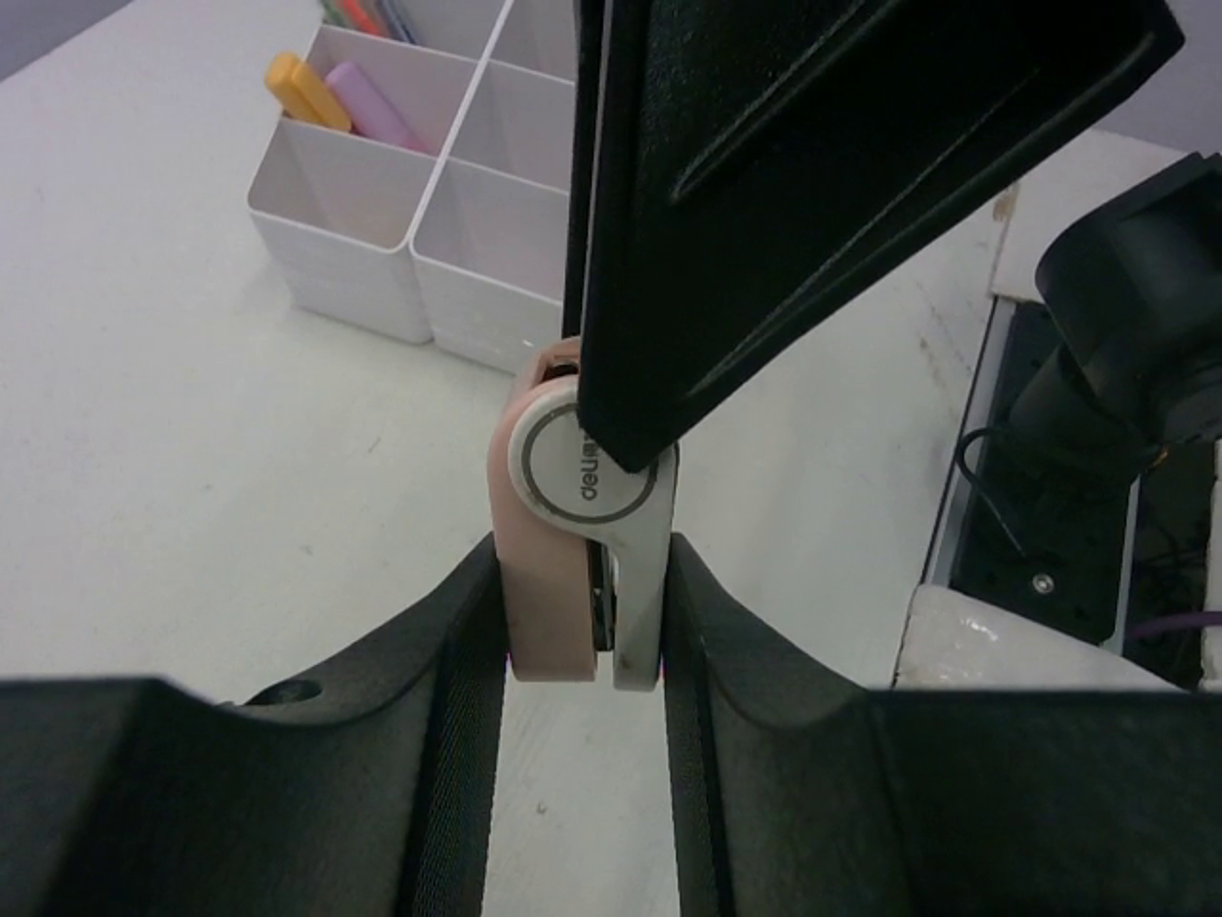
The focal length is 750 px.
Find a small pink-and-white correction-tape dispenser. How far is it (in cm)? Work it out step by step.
Position in the image: (579, 524)
Endpoints: (491, 505), (671, 519)
Apparent size = √((671 - 491)² + (519 - 505)²) = 181 px
Actual size ≈ 2.9 cm
Distance from the camera = focal length · actual size / apparent size = 750 · 2.9 / 181 = 12.0 cm
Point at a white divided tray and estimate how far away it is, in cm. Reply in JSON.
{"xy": [413, 247], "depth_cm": 35.5}
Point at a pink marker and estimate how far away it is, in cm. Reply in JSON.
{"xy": [375, 119], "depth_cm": 39.7}
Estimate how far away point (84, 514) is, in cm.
35.5
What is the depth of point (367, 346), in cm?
41.6
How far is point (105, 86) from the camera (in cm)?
53.5
